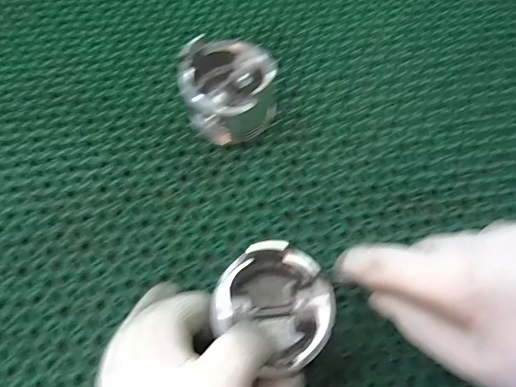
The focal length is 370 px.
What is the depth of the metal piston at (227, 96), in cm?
27.5
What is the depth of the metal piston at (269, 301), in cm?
21.1
